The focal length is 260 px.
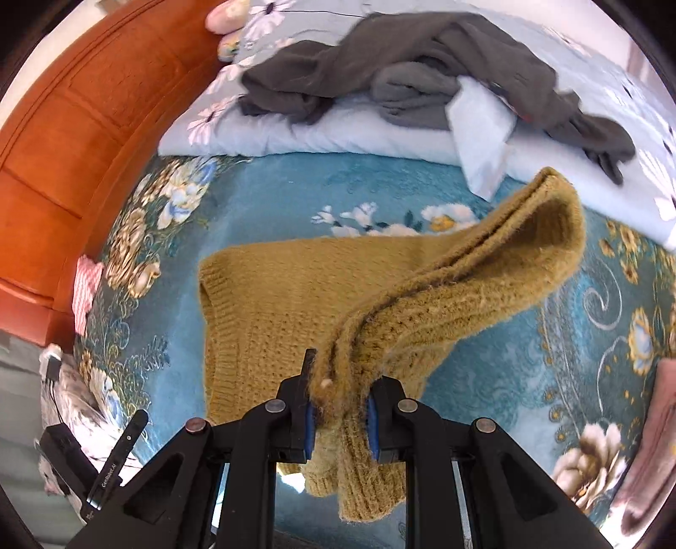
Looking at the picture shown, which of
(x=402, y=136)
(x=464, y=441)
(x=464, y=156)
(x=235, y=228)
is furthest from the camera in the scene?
(x=235, y=228)

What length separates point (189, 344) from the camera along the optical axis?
1.106ft

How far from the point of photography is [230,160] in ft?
1.48

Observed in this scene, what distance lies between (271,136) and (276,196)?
113 millimetres

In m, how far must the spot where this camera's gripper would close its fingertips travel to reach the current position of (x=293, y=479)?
0.22

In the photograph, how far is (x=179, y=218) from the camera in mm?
452

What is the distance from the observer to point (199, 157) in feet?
1.66

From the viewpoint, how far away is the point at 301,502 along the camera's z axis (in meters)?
0.23

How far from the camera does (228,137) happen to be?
39.9cm

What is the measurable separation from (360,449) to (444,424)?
42mm

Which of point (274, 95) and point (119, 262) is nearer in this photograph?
point (274, 95)

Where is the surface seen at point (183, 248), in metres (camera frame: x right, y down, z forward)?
(-0.282, -0.078, 0.414)

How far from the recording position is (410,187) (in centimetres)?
31.0

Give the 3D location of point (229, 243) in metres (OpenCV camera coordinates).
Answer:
(-0.169, -0.074, 0.377)

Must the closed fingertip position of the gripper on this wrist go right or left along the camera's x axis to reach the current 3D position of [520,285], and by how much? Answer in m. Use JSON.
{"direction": "right", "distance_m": 0.088}

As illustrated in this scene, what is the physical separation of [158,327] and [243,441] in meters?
0.42

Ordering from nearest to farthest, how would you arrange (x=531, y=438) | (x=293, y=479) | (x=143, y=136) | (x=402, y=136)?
(x=531, y=438), (x=293, y=479), (x=402, y=136), (x=143, y=136)

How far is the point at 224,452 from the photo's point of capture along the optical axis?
62mm

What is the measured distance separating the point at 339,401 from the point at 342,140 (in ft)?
1.18

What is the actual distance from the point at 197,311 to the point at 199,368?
0.284ft

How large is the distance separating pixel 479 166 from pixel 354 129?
181mm

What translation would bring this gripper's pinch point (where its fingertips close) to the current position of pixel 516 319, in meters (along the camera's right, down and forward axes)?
(0.187, -0.006, 0.095)

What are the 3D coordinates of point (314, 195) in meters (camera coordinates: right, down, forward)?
(-0.033, -0.136, 0.354)

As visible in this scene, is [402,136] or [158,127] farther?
[158,127]

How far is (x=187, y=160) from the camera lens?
51.9 cm

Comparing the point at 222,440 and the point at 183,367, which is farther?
the point at 183,367

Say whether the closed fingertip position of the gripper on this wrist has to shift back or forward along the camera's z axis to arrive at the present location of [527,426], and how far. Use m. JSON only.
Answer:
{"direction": "forward", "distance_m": 0.055}
